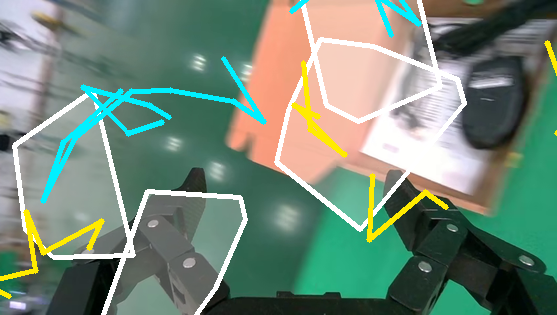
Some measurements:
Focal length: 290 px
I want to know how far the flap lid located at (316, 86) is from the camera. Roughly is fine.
410 millimetres
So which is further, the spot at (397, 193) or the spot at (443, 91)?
The spot at (443, 91)
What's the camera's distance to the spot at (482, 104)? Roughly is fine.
306 millimetres
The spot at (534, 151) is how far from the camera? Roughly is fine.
309 millimetres
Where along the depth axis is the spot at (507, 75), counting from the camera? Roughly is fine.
295 millimetres
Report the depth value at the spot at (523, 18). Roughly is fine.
289 millimetres
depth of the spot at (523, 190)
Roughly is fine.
308 millimetres
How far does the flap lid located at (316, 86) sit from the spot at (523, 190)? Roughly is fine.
274 millimetres
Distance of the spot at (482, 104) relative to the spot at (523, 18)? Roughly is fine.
91 millimetres
